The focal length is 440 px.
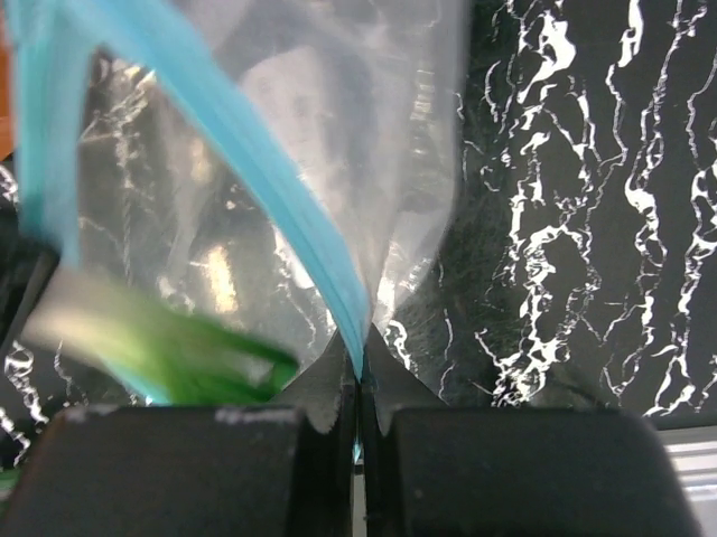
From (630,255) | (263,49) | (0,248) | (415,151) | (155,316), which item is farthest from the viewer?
(630,255)

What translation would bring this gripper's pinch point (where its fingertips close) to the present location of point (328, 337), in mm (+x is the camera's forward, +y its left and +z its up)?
(240, 28, -37)

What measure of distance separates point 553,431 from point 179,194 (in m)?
0.34

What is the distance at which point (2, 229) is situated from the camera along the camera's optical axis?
73mm

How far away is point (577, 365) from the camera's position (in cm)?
41.4

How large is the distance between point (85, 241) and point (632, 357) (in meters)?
0.49

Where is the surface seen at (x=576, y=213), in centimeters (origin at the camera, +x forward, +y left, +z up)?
(35.2, -17.2, 4.9)

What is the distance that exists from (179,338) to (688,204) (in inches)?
15.82

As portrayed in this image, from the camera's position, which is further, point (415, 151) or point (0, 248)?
point (415, 151)

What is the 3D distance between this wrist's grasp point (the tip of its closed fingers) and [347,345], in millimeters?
32

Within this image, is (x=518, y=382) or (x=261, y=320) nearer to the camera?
(x=261, y=320)

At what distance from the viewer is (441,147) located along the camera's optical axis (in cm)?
32.7

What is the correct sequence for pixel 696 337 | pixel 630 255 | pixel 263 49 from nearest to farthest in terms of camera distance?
pixel 263 49, pixel 630 255, pixel 696 337

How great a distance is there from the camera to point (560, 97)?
0.32 m

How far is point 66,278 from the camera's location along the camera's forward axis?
86 millimetres

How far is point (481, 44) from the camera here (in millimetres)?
299

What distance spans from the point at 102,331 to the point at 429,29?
286 mm

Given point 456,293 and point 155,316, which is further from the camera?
point 456,293

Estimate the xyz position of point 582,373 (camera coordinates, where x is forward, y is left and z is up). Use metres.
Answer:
(0.419, -0.210, -0.096)

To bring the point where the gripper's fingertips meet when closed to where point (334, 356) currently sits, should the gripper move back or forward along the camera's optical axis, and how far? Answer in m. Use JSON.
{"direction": "back", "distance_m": 0.041}

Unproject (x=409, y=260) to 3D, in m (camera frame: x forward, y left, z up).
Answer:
(0.363, -0.038, 0.011)

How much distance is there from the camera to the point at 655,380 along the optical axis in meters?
0.43

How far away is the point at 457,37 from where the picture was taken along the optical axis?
0.30 m

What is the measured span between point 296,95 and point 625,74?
236 millimetres

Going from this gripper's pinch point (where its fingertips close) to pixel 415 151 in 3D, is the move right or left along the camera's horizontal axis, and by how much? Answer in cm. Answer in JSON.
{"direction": "right", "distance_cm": 4.1}

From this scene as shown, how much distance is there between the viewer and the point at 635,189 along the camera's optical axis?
34.6cm

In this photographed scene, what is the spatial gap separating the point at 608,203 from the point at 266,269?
0.28 meters
